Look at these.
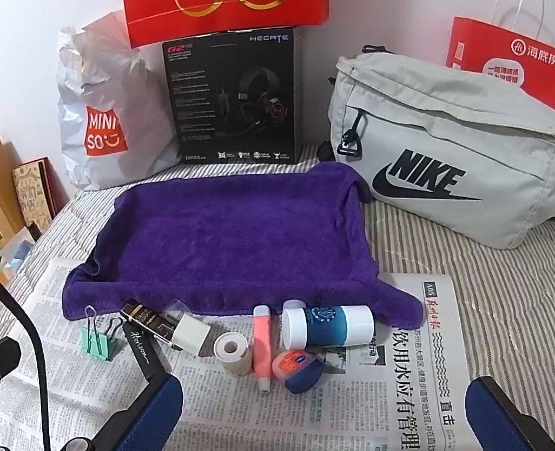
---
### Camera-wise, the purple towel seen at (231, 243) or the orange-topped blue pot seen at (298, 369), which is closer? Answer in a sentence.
That would be the orange-topped blue pot.

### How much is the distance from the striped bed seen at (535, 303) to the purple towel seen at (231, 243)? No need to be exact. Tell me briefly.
About 0.37 metres.

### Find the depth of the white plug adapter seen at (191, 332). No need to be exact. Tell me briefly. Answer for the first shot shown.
0.28 metres, roughly.

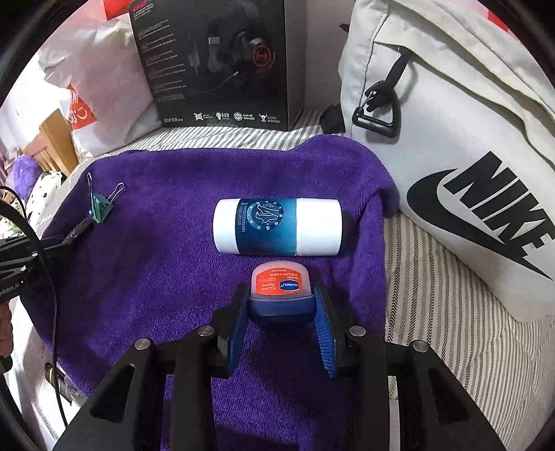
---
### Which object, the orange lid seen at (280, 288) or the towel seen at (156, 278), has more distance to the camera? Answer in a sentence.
The towel is further away.

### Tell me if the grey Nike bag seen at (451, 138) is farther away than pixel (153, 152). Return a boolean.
false

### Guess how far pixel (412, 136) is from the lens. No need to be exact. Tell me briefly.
0.11 metres from the camera.

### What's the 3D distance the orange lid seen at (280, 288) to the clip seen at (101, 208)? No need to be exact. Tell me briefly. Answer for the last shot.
Somewhere around 0.20 metres.

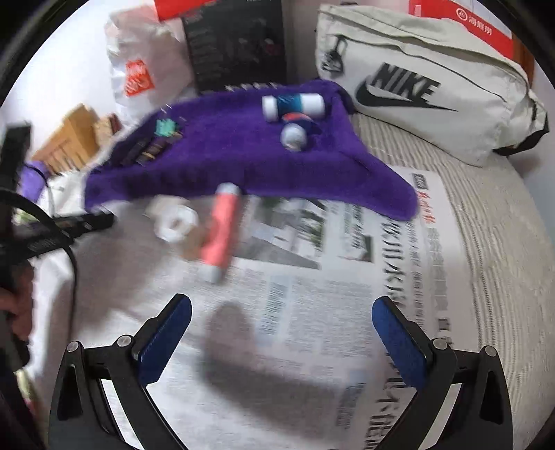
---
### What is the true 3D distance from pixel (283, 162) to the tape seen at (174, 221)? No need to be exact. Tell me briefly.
approx 0.09 metres

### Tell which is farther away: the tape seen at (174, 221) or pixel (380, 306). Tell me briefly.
Farther: the tape seen at (174, 221)

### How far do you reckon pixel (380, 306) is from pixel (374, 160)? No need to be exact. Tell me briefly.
Somewhere around 0.10 metres.

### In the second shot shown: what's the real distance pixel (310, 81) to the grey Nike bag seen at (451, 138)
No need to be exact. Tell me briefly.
Estimated: 0.22 metres.

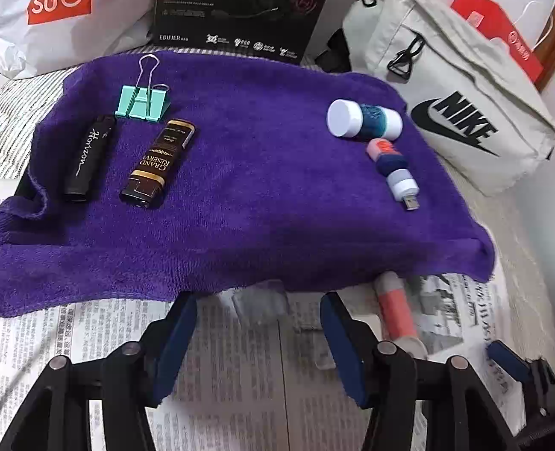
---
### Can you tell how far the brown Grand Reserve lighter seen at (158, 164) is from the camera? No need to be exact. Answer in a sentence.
I'd estimate 0.15 metres.

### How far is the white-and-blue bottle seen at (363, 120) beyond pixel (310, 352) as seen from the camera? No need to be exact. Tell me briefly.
0.09 metres, approximately.

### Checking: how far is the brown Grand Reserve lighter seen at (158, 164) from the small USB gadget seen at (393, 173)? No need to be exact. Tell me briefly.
Somewhere around 0.18 metres.

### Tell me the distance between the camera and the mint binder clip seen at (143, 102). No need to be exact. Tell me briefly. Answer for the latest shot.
0.17 metres, roughly.

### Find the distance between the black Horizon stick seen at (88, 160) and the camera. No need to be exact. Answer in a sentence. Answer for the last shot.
It's 0.13 metres away.

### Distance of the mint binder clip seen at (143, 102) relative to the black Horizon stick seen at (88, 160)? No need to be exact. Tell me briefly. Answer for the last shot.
roughly 0.07 metres

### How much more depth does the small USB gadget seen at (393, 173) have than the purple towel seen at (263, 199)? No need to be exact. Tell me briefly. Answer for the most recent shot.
Looks like 0.04 metres.

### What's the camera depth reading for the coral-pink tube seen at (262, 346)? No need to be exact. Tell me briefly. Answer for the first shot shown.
About 0.28 metres from the camera.

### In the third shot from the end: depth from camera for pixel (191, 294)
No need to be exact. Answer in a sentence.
That's 0.13 metres.

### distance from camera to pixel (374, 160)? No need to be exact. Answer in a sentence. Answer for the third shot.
It's roughly 0.14 metres from the lens.

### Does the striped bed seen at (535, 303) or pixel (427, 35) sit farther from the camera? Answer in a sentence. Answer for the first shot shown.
My answer is pixel (427, 35).

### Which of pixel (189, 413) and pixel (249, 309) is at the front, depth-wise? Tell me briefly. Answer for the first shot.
Pixel (189, 413), it seems.

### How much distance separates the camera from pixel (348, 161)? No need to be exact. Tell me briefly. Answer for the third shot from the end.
Looks like 0.14 metres.

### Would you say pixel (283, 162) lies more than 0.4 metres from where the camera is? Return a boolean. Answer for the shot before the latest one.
false

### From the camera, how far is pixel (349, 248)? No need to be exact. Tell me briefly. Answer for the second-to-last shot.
0.14 metres or so.

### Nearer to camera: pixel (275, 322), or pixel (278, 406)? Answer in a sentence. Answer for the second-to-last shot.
Pretty sure it's pixel (278, 406).

